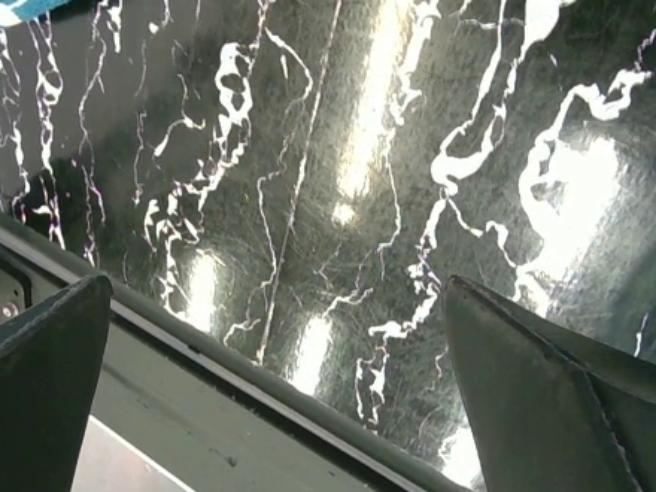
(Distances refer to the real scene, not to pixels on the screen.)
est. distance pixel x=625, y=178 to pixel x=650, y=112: 2.8 cm
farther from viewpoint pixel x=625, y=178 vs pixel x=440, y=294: pixel x=440, y=294
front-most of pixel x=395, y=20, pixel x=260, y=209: pixel x=395, y=20
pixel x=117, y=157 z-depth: 38.3 cm
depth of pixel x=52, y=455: 11.0 cm
